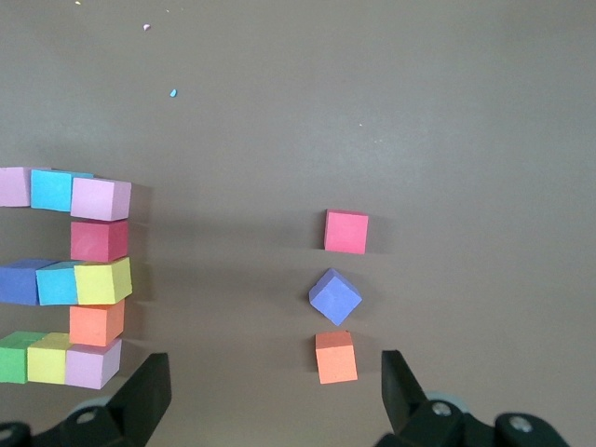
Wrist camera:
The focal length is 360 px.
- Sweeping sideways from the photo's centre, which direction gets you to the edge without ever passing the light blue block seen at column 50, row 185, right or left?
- Right.
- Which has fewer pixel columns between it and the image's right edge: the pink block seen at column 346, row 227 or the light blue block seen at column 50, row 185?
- The pink block.
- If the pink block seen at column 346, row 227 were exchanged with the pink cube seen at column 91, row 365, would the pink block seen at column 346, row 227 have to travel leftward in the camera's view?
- Yes.
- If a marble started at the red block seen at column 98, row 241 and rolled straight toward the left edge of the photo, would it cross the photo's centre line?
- No.
